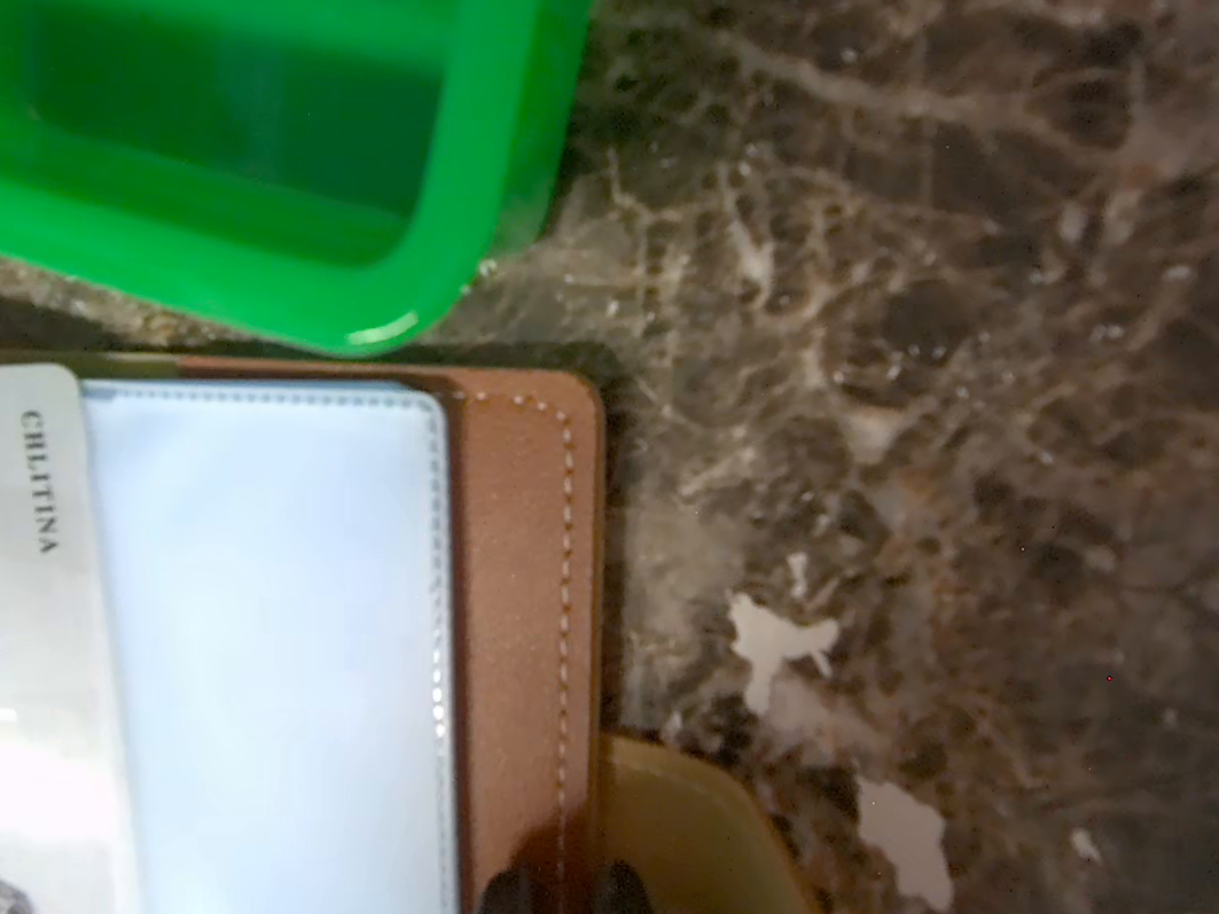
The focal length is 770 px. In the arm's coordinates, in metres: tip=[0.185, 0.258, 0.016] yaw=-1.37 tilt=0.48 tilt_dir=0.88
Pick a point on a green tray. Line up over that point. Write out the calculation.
Green tray: at (262, 142)
Where the gripper would land: (561, 882)
Offset right in the picture ≈ -0.037 m
Offset up in the picture ≈ 0.088 m
Picture right, in the arm's axes = (cos(yaw), sin(yaw)) = (cos(-1.37), sin(-1.37)) = (0.199, -0.980)
Picture up, in the arm's axes = (-sin(yaw), cos(yaw)) = (0.980, 0.199)
Move = offset right · picture right + offset up · picture up = -0.037 · (0.199, -0.980) + 0.088 · (0.980, 0.199) = (0.079, 0.054) m
Target = tip + move = (0.185, 0.258) + (0.079, 0.054) = (0.264, 0.312) m
Distance to move = √(0.079² + 0.054²) = 0.096 m
Lined up to begin with (within 0.02 m)? 0.096 ≥ 0.02, so no
